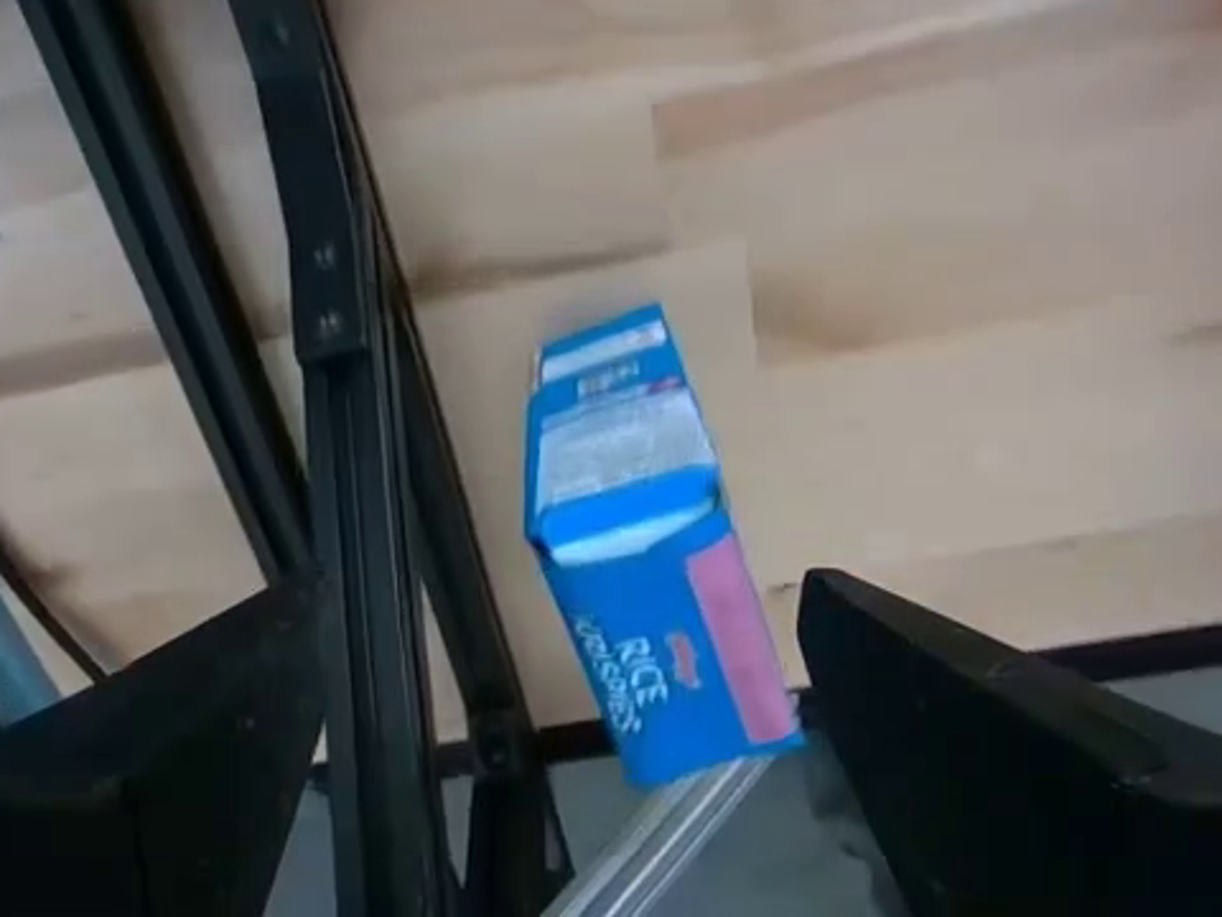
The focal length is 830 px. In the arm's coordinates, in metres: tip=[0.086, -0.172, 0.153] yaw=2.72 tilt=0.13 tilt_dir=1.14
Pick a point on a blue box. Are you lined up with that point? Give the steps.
Blue box: at (627, 513)
Where the gripper would land: (538, 274)
Offset right in the image ≈ 0.014 m
Offset up in the image ≈ -0.016 m
Image right, in the arm's axes = (cos(yaw), sin(yaw)) = (cos(2.72), sin(2.72)) = (-0.912, 0.409)
Image up, in the arm's axes = (-sin(yaw), cos(yaw)) = (-0.409, -0.912)
Move = offset right × image right + offset up × image up = 0.014 × (-0.912, 0.409) + (-0.016) × (-0.409, -0.912) = (-0.006, 0.020) m
Goal = tip + move = (0.086, -0.172) + (-0.006, 0.020) = (0.080, -0.152) m
Distance to move = √((-0.006)² + 0.020²) = 0.021 m
Lined up (within 0.02 m)? 0.021 ≥ 0.02, so no
